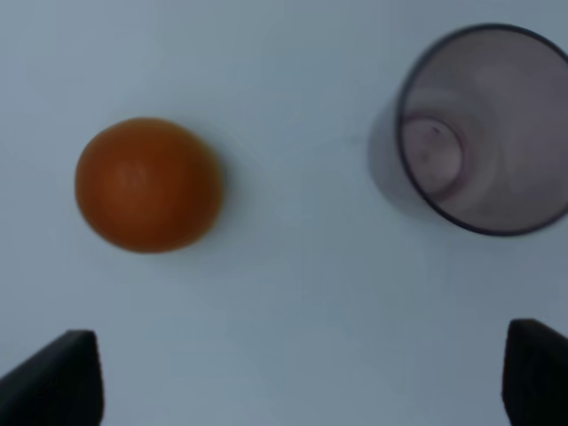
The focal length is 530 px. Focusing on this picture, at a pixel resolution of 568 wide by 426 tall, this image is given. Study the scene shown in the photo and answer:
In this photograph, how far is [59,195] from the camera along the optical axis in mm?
281

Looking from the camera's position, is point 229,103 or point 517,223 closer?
point 517,223

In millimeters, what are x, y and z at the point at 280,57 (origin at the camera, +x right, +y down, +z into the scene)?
(-2, -85, 285)

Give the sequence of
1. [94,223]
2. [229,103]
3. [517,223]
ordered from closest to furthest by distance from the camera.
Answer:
[517,223] < [94,223] < [229,103]

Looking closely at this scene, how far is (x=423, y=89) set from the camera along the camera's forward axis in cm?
23.8

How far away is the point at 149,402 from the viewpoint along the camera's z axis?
29.0 centimetres

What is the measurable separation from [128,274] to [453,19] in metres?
0.221

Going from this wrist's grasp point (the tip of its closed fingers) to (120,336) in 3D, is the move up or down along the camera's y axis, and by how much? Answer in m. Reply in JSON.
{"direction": "down", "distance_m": 0.033}

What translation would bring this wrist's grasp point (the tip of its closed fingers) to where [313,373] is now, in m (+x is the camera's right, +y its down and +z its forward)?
(0.012, 0.056, 0.178)

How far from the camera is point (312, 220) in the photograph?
0.961ft

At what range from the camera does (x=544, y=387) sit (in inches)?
4.00

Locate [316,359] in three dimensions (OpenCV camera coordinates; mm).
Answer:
(18, 79, 298)

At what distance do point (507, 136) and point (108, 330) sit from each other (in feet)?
0.716

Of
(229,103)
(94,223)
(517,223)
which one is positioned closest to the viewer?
(517,223)

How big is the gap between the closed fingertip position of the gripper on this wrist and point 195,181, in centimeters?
13.1

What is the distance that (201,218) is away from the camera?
0.788 ft

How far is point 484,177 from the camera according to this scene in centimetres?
24.9

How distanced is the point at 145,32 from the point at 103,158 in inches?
3.54

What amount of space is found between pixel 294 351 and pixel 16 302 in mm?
149

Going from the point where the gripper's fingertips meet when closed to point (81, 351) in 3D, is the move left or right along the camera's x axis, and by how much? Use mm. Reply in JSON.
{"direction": "left", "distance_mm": 46}

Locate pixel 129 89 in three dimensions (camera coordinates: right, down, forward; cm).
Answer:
(-8.0, -6.7, 28.1)

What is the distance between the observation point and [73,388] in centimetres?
10.6

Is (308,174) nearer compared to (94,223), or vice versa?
(94,223)

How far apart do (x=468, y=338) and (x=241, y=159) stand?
0.540ft

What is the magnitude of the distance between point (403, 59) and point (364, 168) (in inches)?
2.41

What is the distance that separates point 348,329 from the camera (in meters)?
0.300

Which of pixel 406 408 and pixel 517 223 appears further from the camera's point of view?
pixel 406 408
